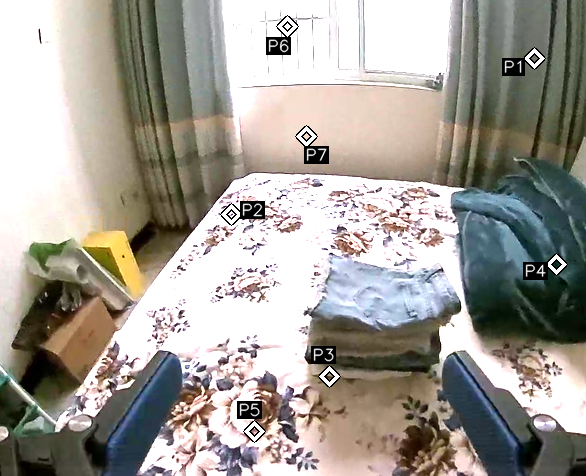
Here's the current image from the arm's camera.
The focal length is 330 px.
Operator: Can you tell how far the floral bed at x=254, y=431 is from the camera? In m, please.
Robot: Roughly 0.66 m.
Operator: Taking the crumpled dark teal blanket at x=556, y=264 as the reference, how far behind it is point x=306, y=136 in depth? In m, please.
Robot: Roughly 1.12 m.
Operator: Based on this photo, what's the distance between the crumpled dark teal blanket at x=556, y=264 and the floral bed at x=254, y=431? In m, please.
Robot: Roughly 0.99 m.
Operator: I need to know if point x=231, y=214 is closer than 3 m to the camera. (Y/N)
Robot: Y.
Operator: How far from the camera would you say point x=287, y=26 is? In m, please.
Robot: Roughly 1.77 m.
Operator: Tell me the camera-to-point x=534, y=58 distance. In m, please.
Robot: Roughly 1.22 m.
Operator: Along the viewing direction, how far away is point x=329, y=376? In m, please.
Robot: Roughly 0.78 m.
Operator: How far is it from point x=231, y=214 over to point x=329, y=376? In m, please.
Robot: Roughly 0.95 m.
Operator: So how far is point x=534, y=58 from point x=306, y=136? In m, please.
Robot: Roughly 1.42 m.
